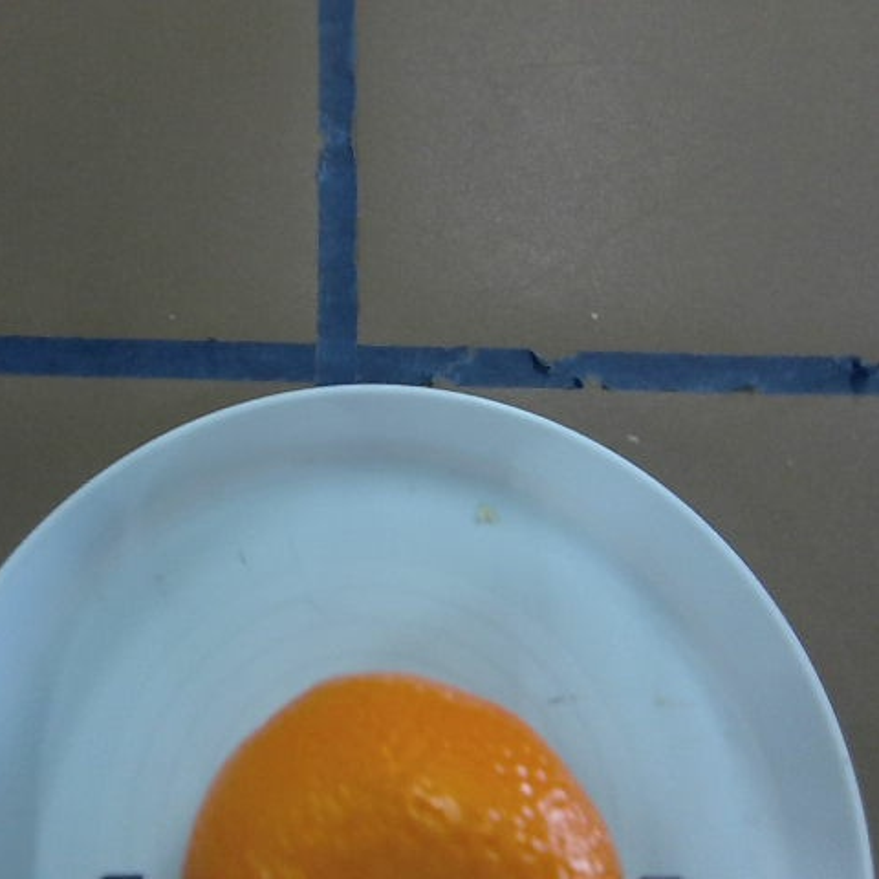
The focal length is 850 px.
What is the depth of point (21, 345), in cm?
20.4
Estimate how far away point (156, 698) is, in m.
0.184
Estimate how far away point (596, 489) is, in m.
0.186
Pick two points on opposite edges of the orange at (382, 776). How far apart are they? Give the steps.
Actual span ~ 7.4 cm
Edges: (218, 776), (574, 776)
Apparent span = 574 - 218 = 356 px
